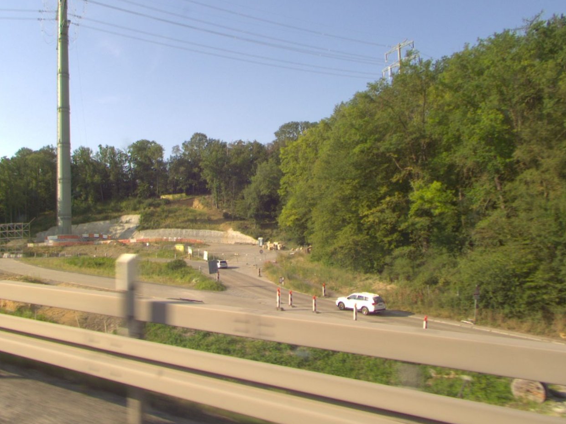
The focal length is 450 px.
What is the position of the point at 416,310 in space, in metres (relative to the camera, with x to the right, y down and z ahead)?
(11.70, 8.43, 41.52)

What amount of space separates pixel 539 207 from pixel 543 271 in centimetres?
464

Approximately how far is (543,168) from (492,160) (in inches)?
181

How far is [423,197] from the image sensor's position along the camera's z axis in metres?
44.0

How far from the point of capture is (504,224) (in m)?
40.4

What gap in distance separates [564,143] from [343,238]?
21.6 meters

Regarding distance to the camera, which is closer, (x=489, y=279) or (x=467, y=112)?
(x=489, y=279)

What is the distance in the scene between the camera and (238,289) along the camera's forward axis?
54.1 metres

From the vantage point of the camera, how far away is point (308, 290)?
170ft

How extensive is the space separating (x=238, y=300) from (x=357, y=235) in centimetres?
1473

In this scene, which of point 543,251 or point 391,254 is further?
point 391,254

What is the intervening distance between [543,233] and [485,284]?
620cm

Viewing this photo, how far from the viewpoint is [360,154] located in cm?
5261

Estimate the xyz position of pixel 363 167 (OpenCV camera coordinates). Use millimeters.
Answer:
(8947, -4838, 52284)

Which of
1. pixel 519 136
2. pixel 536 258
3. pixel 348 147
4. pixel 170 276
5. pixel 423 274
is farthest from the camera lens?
pixel 170 276

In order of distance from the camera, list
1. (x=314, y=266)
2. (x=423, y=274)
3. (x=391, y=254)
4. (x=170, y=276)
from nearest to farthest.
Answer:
(x=423, y=274) < (x=391, y=254) < (x=314, y=266) < (x=170, y=276)

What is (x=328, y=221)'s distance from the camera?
207ft

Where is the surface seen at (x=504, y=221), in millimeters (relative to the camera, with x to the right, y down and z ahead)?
(18484, 813, 40597)

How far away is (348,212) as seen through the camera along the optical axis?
5209 cm

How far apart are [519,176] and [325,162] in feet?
66.8

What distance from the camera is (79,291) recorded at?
161 feet

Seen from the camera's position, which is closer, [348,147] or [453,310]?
[453,310]

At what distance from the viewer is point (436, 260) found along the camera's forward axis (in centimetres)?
4480
